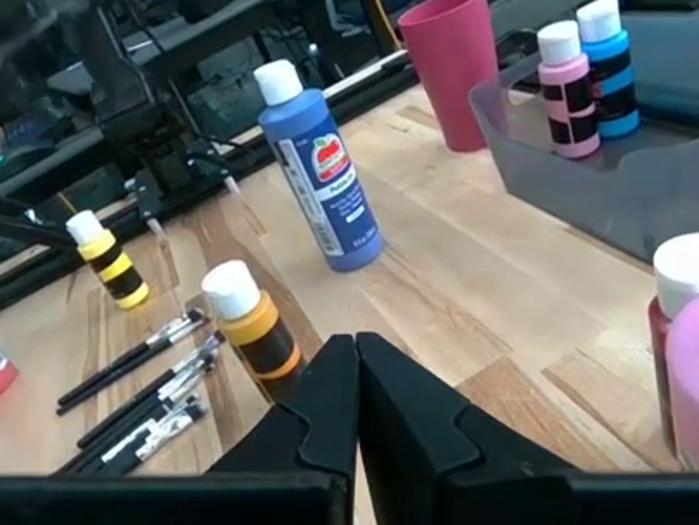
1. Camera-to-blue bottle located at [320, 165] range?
around 15.8 in
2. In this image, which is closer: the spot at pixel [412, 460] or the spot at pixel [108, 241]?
the spot at pixel [412, 460]
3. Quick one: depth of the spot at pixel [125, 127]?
around 24.4 in
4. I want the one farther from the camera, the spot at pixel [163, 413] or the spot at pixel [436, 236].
the spot at pixel [436, 236]
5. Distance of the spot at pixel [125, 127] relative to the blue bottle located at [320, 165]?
around 13.1 in
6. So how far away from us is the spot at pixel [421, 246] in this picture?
around 17.5 in
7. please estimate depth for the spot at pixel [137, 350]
around 18.1 in
